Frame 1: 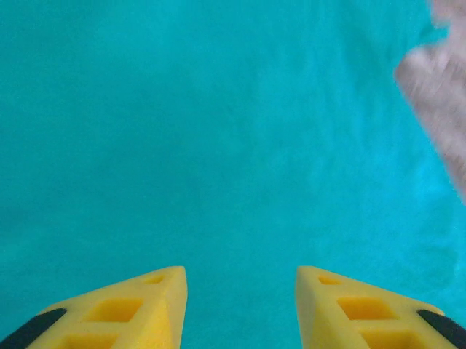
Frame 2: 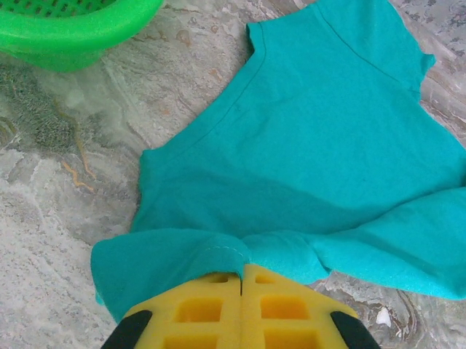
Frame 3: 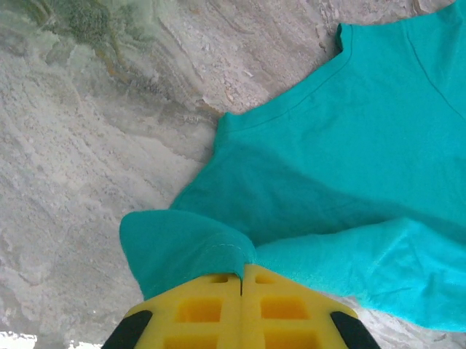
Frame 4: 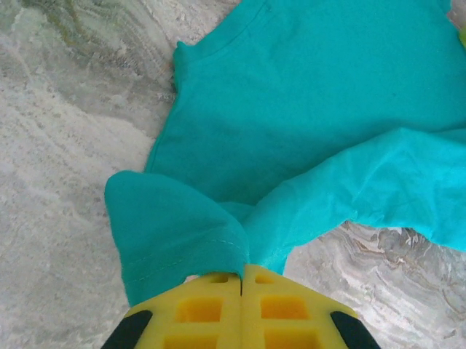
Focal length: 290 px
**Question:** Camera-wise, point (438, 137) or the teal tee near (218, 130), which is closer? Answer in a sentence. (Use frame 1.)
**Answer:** Of point (438, 137) and the teal tee near (218, 130), the shallower in depth is the teal tee near (218, 130).

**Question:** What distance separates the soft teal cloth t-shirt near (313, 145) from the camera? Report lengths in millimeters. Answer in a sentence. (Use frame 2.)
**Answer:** From the lens, the soft teal cloth t-shirt near (313, 145) is about 288 millimetres away.

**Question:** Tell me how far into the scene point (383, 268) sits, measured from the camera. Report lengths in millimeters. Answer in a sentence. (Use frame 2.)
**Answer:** In camera coordinates, point (383, 268) has a depth of 255 millimetres.

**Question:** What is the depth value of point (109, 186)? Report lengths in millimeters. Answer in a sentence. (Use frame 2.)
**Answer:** The distance between the lens and point (109, 186) is 210 millimetres.

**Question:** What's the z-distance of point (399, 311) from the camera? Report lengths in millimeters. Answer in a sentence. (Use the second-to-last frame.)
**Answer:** In camera coordinates, point (399, 311) has a depth of 288 millimetres.

